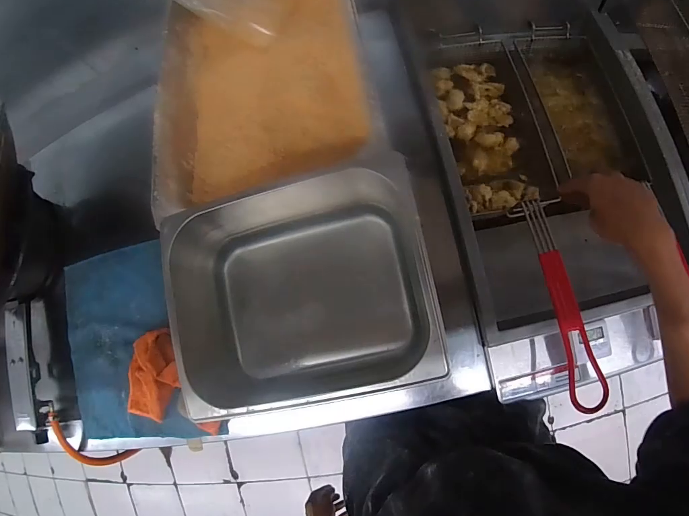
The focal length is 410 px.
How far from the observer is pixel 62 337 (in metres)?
0.690

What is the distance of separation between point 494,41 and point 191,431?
2.838 feet

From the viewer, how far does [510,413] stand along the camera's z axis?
1.522 feet

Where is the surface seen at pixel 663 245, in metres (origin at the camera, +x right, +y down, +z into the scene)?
(0.286, -0.017, 0.292)

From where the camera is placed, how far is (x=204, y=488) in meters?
1.408

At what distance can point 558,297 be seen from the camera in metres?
0.452

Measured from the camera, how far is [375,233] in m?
0.576

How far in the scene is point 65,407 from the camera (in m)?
0.666

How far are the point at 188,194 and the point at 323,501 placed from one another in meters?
0.546

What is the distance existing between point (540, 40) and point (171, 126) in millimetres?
693

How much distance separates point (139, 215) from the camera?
2.466 ft

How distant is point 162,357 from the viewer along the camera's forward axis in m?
0.563

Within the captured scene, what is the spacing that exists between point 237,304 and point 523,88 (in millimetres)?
595

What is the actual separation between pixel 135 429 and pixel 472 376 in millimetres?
570

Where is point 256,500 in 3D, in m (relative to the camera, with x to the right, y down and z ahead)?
(-0.363, 0.904, 1.347)

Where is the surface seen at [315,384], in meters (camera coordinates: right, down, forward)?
(-0.044, 0.175, 0.558)

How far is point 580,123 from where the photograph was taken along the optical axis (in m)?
0.662

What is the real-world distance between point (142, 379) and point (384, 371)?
1.355 ft
